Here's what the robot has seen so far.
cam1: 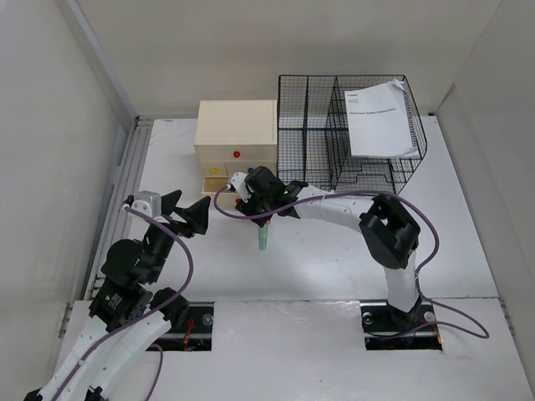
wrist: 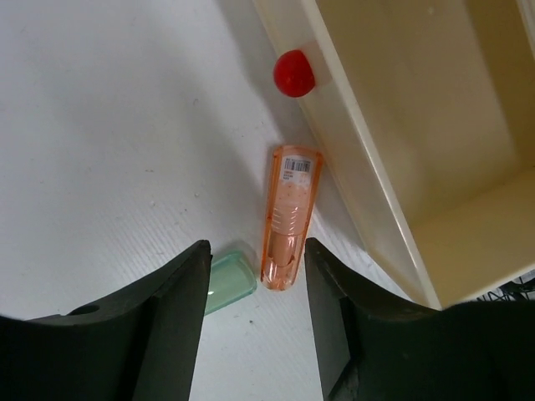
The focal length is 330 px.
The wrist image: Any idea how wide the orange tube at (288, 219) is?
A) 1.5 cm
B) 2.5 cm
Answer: B
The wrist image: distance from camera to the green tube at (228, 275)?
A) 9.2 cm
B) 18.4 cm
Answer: B
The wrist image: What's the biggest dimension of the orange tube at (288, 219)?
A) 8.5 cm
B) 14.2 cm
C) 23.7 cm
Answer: A
